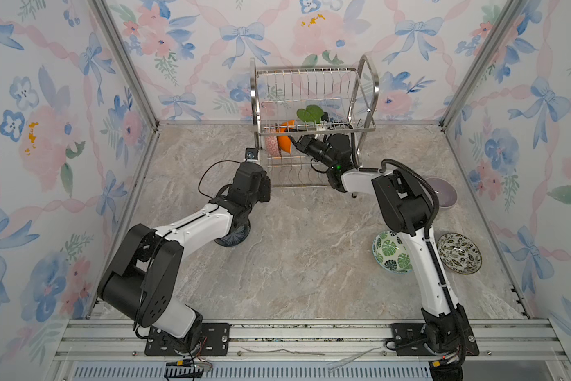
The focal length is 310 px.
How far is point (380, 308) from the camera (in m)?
0.805
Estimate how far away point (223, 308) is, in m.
0.804
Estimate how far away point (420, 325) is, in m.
0.772
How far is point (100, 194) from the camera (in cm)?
91.7
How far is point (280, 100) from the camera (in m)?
1.197
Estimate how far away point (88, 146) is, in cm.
85.8
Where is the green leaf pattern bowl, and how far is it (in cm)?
(388, 249), 89.6 cm
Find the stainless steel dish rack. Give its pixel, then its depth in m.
(287, 105), 1.208 m
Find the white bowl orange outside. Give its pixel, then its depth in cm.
(284, 142), 99.6 cm
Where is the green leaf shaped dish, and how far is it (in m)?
(313, 112), 0.875 m
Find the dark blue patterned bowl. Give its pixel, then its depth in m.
(238, 234), 0.911 m
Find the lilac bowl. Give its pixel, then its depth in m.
(447, 196), 0.969 m
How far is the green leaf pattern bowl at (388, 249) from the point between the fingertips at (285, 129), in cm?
48.0
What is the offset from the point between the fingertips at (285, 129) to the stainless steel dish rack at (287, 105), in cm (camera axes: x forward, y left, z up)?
21.1, -1.0, 11.2
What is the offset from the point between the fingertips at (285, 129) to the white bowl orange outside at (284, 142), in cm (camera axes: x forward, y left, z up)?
-0.1, 0.3, -4.1
